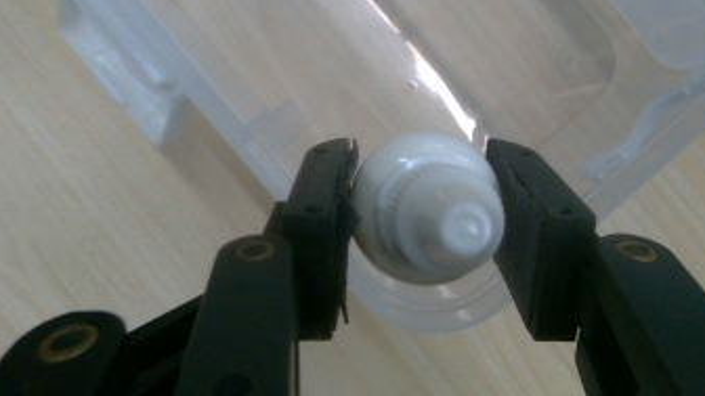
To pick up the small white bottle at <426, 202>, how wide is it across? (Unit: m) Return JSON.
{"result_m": 0.028}

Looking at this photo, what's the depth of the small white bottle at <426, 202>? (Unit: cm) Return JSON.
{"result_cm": 7.7}

